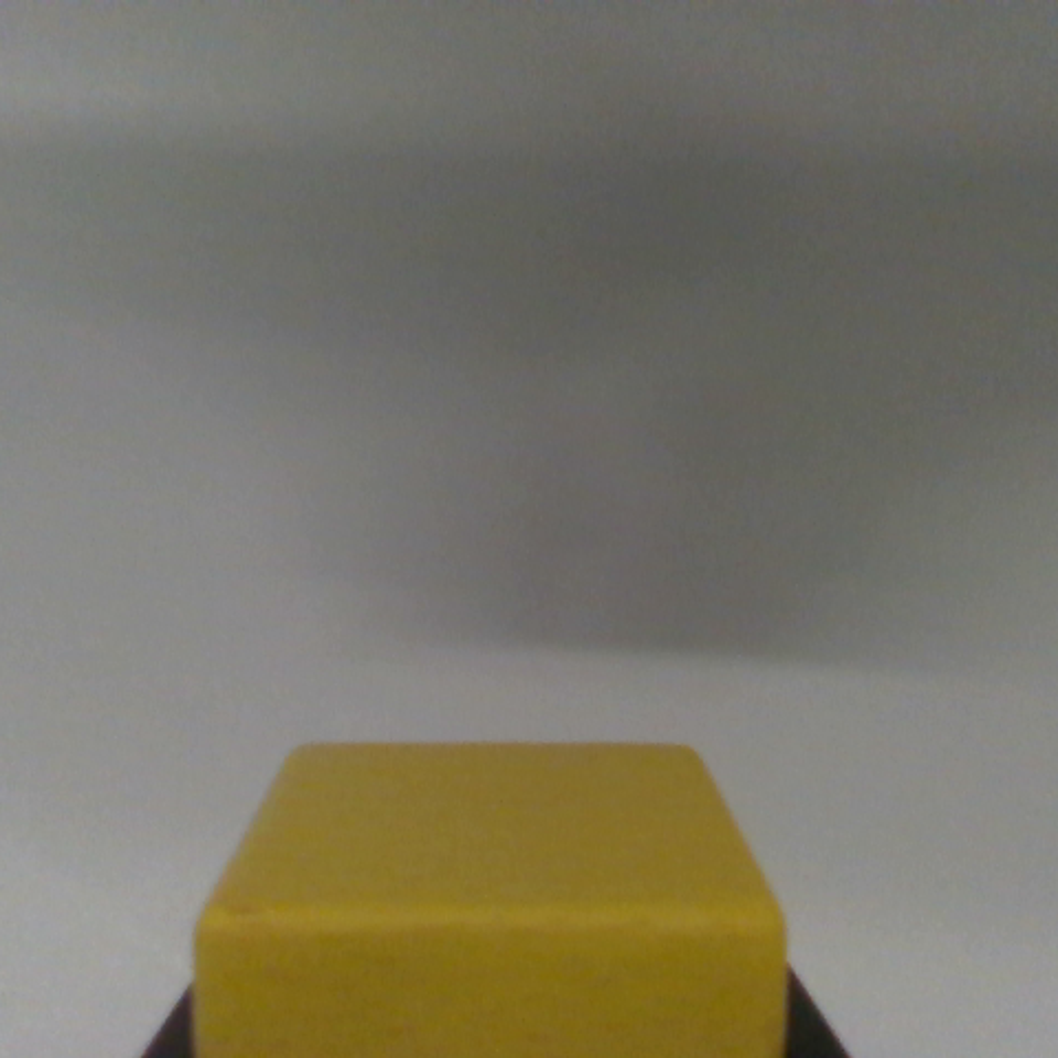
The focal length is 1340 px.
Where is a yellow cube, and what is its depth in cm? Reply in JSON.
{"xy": [422, 902], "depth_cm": 9.7}
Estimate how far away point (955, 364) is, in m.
0.201
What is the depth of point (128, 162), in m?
0.195
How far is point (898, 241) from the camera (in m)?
0.197
